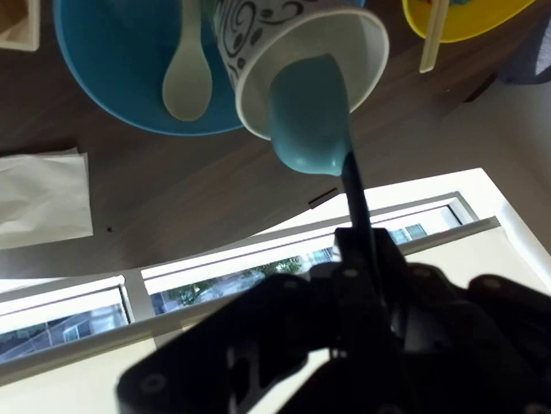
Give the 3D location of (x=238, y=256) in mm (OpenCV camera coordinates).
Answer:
(-98, 133, 1127)

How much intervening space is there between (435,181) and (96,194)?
1.275m

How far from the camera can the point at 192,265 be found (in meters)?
1.052

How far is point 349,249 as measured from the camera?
146mm

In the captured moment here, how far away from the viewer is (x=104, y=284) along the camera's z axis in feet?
3.086

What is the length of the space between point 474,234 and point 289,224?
71.5cm

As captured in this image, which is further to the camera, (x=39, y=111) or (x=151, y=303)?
(x=151, y=303)

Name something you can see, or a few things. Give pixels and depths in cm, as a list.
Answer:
- blue spoon (310, 114): 17.0 cm

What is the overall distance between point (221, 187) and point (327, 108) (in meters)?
0.345

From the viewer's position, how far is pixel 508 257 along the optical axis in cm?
145.4

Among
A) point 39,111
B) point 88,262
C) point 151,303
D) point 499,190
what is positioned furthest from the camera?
point 499,190

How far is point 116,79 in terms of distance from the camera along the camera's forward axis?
0.252 meters

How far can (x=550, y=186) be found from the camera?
1.598m

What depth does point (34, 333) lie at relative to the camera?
35.47 inches

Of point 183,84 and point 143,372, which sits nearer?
point 143,372

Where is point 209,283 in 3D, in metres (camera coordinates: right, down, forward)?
(-0.169, 0.196, 1.086)

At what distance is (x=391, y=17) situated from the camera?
14.83 inches

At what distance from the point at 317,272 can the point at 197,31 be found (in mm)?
190
